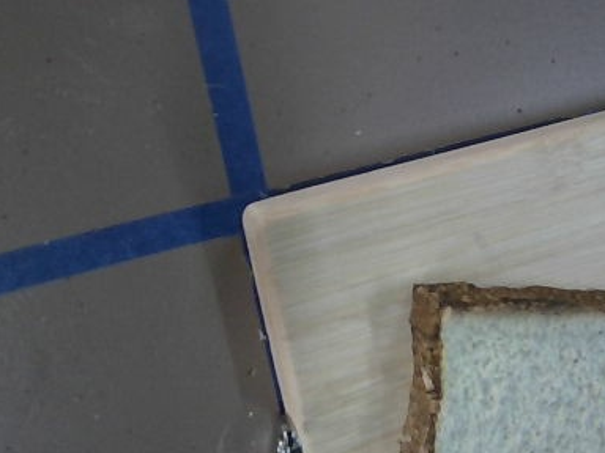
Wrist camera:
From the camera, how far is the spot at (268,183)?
I'd say 20.0 centimetres.

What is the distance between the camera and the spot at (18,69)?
The camera is 17.8 centimetres from the spot at (18,69).

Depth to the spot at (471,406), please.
Maybe 20.0 centimetres.

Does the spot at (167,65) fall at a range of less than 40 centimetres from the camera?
Yes

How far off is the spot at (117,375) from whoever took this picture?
Estimated at 19.9 centimetres.

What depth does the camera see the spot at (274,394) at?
Depth: 21.3 centimetres.

